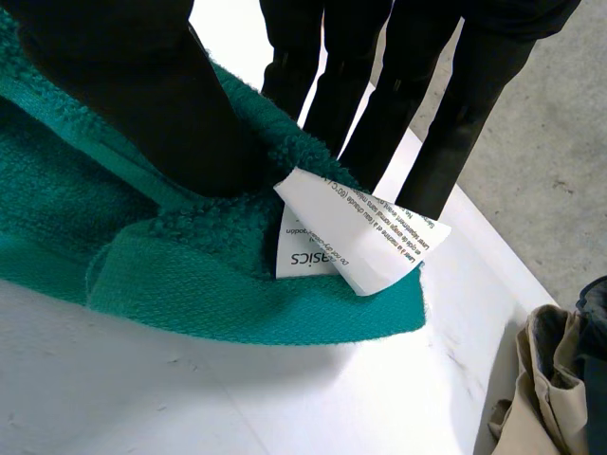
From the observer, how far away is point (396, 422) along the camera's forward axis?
0.181 m

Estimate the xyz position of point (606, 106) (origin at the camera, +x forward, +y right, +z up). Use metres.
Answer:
(0.476, 0.394, 0.152)

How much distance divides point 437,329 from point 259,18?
36.7 cm

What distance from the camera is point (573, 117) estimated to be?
0.495 meters

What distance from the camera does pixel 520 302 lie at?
0.425 meters

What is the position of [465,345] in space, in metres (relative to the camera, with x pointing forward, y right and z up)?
(0.273, 0.121, -0.089)

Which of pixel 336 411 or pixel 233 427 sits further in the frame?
pixel 336 411

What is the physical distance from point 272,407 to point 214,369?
0.027 meters

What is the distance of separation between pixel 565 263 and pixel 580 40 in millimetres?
302

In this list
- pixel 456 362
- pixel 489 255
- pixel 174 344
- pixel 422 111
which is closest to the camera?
pixel 174 344

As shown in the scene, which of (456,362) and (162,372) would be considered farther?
(456,362)

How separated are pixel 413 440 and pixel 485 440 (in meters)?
0.068

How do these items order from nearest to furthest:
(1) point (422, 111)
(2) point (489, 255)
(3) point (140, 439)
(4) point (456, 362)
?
(3) point (140, 439) → (4) point (456, 362) → (2) point (489, 255) → (1) point (422, 111)

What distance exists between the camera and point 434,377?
224mm

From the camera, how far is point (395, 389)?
0.195 meters

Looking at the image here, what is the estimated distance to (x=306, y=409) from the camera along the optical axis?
0.499ft

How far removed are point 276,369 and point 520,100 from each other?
0.539 metres

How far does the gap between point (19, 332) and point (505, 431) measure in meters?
0.227

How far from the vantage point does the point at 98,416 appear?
105mm

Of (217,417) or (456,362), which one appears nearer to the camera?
(217,417)

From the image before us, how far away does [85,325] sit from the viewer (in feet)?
0.385

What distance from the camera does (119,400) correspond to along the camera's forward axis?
0.365ft

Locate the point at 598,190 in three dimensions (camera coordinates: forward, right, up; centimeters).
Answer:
(50.1, 40.5, 4.7)
